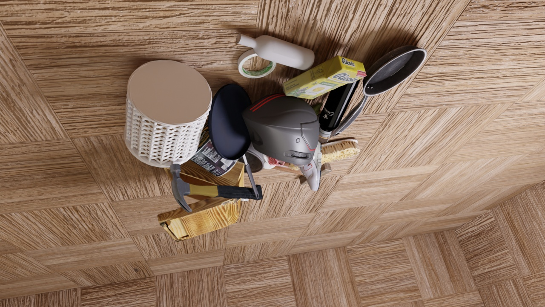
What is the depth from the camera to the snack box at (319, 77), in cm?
98.0
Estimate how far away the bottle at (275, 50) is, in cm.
90.0
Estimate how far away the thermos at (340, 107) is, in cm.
109.9
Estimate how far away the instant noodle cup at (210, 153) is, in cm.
109.6
